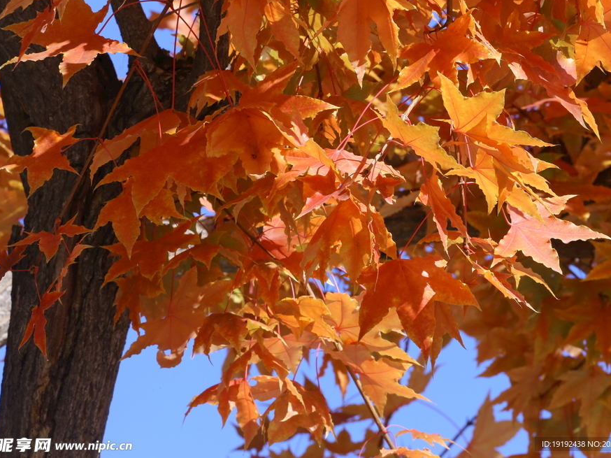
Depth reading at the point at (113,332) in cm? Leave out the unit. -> 82.3
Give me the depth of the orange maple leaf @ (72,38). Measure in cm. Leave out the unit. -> 63.3
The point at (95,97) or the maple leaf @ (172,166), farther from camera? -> point at (95,97)
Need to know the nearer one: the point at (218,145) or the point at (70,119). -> point at (218,145)
